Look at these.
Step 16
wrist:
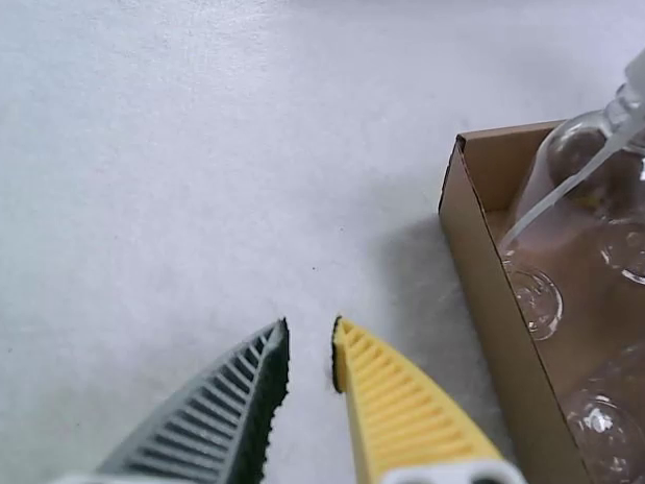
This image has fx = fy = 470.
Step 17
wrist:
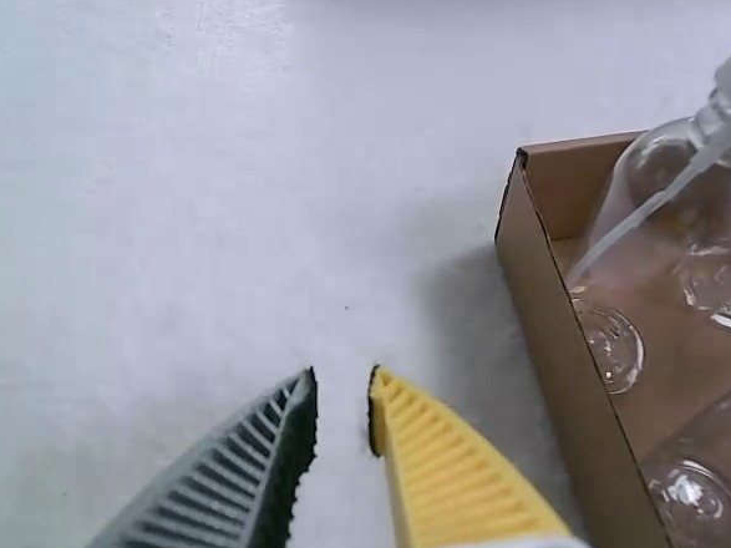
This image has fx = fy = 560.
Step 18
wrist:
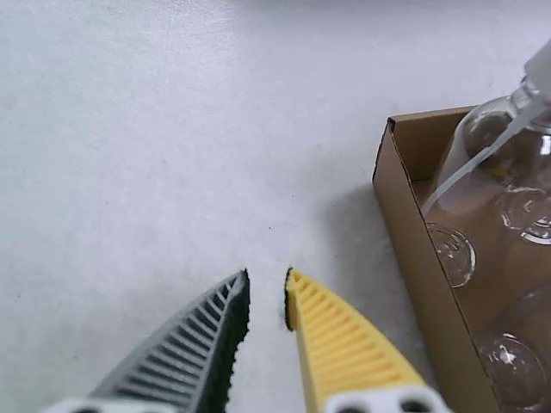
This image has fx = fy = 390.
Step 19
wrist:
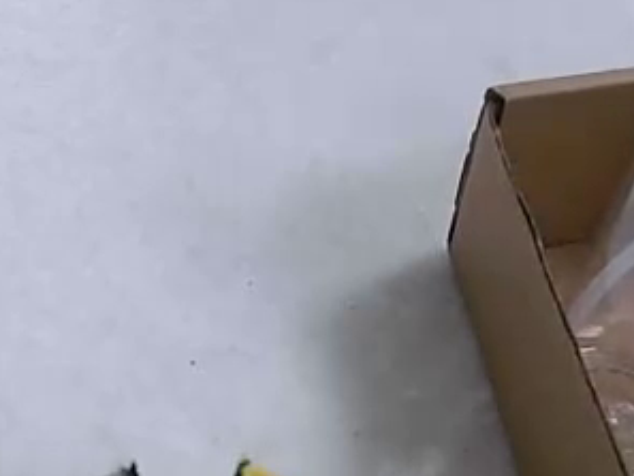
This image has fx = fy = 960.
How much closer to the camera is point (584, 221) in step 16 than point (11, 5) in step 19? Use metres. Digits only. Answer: 0.130
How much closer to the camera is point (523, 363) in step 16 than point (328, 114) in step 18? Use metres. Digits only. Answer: 0.105
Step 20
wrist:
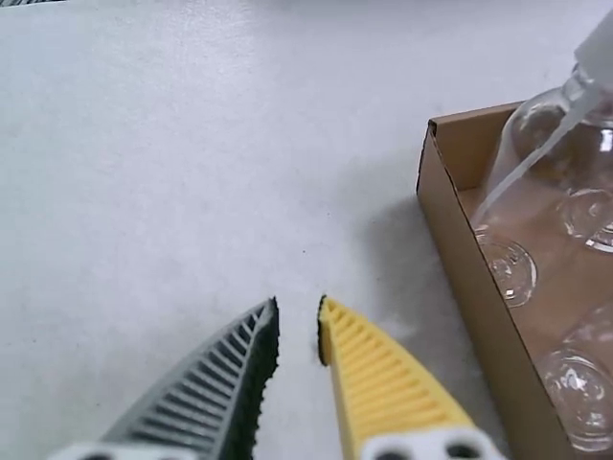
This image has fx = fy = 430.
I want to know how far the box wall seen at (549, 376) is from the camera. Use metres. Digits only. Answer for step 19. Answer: 0.180
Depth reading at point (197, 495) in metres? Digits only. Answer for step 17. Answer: 0.084
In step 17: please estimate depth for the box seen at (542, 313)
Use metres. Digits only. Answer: 0.186
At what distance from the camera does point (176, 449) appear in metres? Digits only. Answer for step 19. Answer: 0.198
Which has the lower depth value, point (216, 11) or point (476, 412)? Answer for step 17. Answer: point (476, 412)
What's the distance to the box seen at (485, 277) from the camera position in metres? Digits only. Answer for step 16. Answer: 0.179
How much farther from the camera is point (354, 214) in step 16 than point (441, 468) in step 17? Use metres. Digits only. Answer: 0.139
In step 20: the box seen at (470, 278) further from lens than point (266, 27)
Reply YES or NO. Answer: NO
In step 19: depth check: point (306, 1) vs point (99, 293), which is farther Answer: point (306, 1)
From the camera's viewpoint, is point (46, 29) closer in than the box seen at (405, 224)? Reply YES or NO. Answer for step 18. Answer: NO
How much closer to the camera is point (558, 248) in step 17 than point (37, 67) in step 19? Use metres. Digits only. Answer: 0.038
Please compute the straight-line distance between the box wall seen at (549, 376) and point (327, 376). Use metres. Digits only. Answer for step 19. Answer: 0.051
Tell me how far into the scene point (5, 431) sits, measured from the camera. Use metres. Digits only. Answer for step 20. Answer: 0.178
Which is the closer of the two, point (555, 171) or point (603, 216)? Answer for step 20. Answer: point (555, 171)
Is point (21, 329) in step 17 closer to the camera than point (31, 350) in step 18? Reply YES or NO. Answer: NO
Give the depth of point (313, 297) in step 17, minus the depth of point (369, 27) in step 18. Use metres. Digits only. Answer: -0.094
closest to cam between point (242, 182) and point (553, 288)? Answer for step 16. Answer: point (553, 288)
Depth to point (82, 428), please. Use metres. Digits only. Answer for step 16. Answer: 0.179
